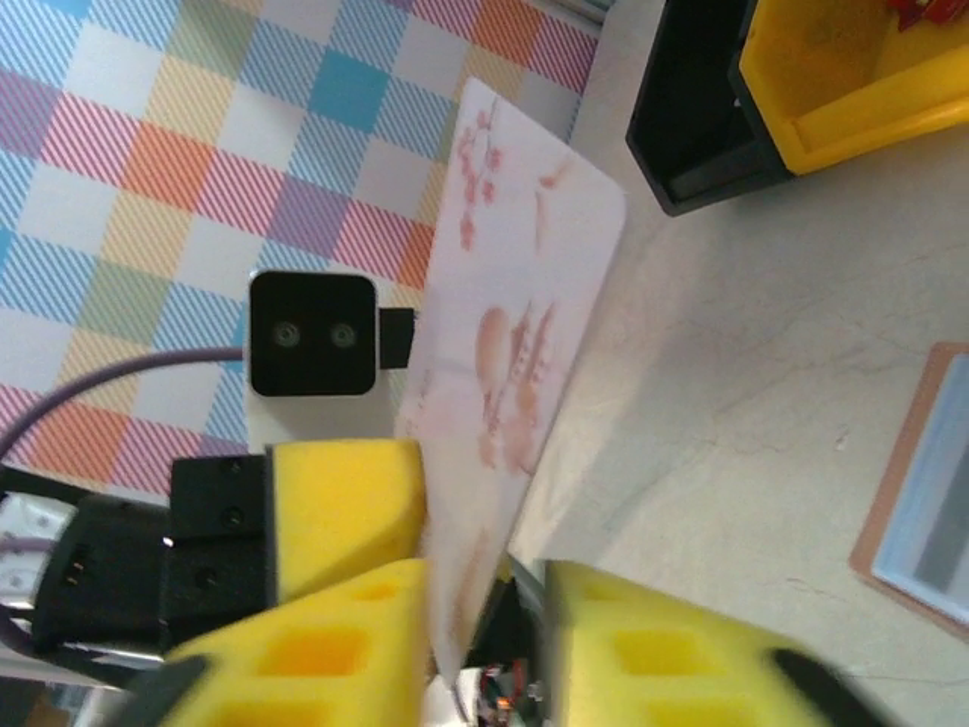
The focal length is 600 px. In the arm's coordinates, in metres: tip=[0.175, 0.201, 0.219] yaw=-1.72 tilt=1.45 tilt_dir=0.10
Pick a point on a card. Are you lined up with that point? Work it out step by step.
Card: at (533, 218)
Where the gripper would land if it went straight down: (487, 590)
Gap right in the picture ~ 0.049 m
Gap up in the picture ~ 0.021 m
Picture right, in the arm's axes = (cos(yaw), sin(yaw)) = (cos(-1.72), sin(-1.72)) = (-0.149, -0.989)
Picture up, in the arm's axes = (-sin(yaw), cos(yaw)) = (0.989, -0.149)
Move = gap right * picture right + gap up * picture up = 0.049 * (-0.149, -0.989) + 0.021 * (0.989, -0.149) = (0.013, -0.052) m
Target = tip + move = (0.175, 0.201) + (0.013, -0.052) = (0.188, 0.149) m
Distance to move = sqrt(0.013**2 + (-0.052)**2) = 0.054 m
Lined up (within 0.02 m)? 0.054 >= 0.02, so no
